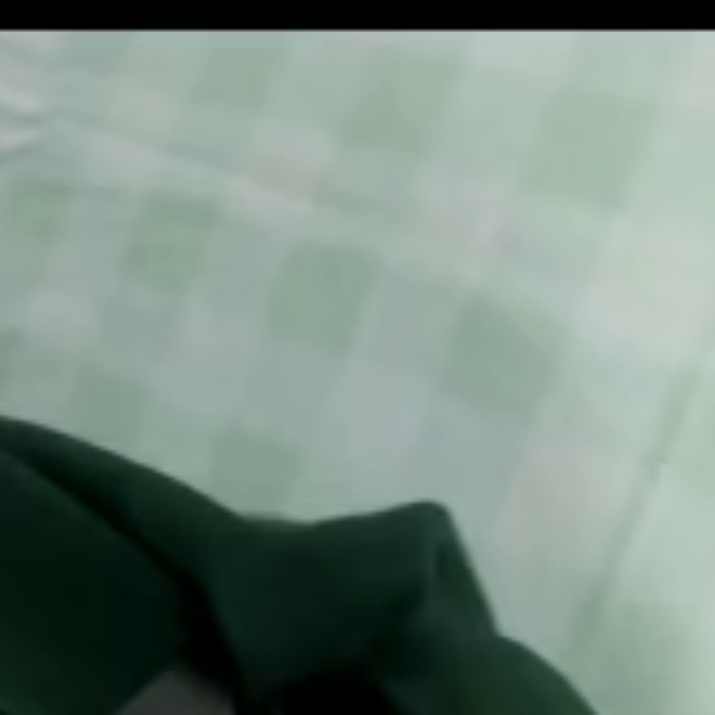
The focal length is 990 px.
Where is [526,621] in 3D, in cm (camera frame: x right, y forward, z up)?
(6.3, 37.2, -9.9)

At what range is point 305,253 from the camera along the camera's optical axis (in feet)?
1.41

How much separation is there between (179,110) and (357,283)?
0.12 metres

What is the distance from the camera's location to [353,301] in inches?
16.43

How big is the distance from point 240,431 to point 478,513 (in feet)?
0.35

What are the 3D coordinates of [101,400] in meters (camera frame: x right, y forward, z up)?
(-0.118, 0.450, -0.020)

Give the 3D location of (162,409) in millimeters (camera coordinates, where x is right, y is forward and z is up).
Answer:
(-87, 438, -23)

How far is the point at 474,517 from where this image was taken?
38.3 cm

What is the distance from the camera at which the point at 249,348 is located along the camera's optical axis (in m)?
0.43

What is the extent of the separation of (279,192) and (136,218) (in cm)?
7.2

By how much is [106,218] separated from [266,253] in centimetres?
8.6

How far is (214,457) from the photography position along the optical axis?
42.5cm

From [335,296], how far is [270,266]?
3.4cm

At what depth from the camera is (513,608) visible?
373mm

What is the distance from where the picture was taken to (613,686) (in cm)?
36.0

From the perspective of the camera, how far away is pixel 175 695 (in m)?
0.14

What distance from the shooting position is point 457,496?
38.8cm

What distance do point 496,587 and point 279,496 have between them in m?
0.10
